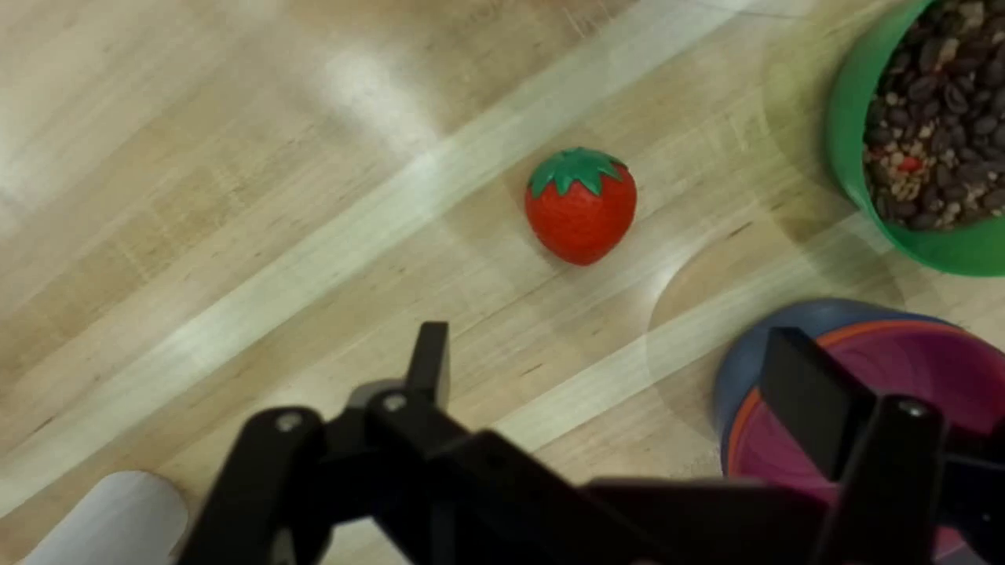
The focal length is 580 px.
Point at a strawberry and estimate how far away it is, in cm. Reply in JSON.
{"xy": [581, 208], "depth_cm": 21.9}
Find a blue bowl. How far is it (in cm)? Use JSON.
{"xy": [747, 361], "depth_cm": 26.9}
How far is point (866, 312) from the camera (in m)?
0.249
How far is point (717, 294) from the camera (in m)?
0.277
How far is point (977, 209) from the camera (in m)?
0.245
